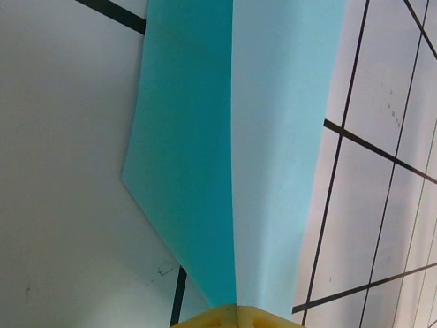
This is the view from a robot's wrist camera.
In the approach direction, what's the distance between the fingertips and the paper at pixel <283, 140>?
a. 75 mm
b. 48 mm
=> a
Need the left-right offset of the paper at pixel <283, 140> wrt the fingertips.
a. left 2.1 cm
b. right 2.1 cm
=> b
